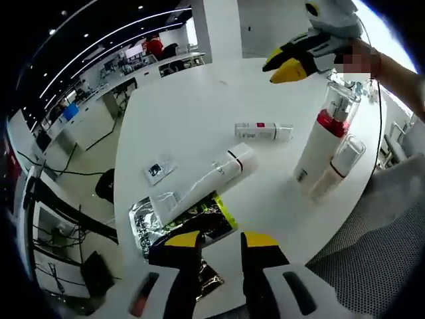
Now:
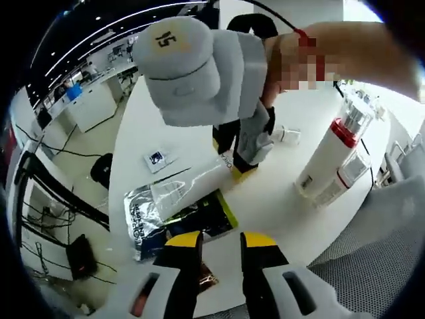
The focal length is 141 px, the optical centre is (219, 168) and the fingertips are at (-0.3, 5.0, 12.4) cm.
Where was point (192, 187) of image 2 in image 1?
[191, 193]
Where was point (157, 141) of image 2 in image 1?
[156, 152]
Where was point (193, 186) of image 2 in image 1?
[191, 192]
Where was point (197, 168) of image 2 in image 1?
[194, 174]
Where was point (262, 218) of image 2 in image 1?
[261, 216]
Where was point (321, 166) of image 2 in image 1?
[313, 159]
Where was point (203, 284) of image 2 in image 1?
[210, 284]
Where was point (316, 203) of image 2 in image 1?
[314, 196]
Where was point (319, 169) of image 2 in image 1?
[312, 162]
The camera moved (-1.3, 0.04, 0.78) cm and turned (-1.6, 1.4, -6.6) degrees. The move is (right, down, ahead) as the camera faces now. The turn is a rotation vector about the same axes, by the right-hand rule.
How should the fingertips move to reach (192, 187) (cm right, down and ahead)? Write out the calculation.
Same point in image 1: (191, 193)
Lens distortion: small
With the camera's turn undone = (191, 193) rotated by (1.6, -1.4, 6.6) degrees = (185, 186)
Disparity in x = 185 - 192 = -7 px, too small to triangulate
Estimated depth ≈ 19.7 cm
Right of the camera = (x - centre x) × depth / focal length = (192 - 219) × 19.7 / 141 = -3.8 cm
Down from the camera = (y - centre y) × depth / focal length = (187 - 168) × 19.7 / 141 = 2.7 cm
Offset = (right, down, depth) - fingertips = (-3.8, 2.7, 19.7) - (-0.3, 5.0, 12.4) = (-3.5, -2.3, 7.3) cm
Is that point where the fingertips would close? no
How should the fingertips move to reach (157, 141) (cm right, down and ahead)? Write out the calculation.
Same point in image 1: (156, 152)
Lens distortion: small
With the camera's turn undone = (156, 152) rotated by (1.6, -1.4, 6.6) degrees = (154, 140)
Disparity in x = 154 - 157 = -3 px, too small to triangulate
Estimated depth ≈ 27.9 cm
Right of the camera ≈ -13.2 cm
Down from the camera ≈ -5.8 cm
Offset = (right, down, depth) - fingertips = (-13.2, -5.8, 27.9) - (-0.3, 5.0, 12.4) = (-12.9, -10.8, 15.5) cm
Is that point where the fingertips would close? no
